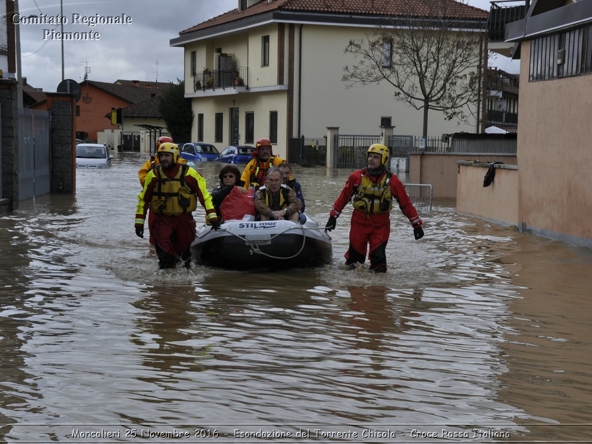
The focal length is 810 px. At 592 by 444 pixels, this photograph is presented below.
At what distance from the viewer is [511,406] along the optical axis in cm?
524

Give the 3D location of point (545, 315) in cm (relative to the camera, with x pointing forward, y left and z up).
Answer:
(815, -252, -94)

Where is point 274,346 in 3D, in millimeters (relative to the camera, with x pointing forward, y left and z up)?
(6687, 177, -1030)

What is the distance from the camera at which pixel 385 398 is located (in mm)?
5394

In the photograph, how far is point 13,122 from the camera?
1700cm

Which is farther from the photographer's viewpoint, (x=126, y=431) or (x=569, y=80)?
(x=569, y=80)

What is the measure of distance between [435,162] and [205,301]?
16.6 m

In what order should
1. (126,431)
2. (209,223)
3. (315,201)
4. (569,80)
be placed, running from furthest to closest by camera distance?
(315,201) → (569,80) → (209,223) → (126,431)

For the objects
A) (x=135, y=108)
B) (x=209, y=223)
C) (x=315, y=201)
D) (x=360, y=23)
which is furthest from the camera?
(x=135, y=108)

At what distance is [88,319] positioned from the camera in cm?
755

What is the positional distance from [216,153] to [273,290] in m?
37.2

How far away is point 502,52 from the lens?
2778cm

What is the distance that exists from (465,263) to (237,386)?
690 centimetres

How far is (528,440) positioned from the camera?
185 inches

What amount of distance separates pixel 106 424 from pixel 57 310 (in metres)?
3.40

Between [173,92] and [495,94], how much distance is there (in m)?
21.9

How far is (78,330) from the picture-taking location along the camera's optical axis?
707 cm

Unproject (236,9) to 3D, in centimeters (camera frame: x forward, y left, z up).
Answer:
(5173, 381, 1363)

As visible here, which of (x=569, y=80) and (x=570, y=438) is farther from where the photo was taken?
(x=569, y=80)

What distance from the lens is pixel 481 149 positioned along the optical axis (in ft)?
73.0

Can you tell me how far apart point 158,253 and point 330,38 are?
33.9 m

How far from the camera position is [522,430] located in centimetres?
484
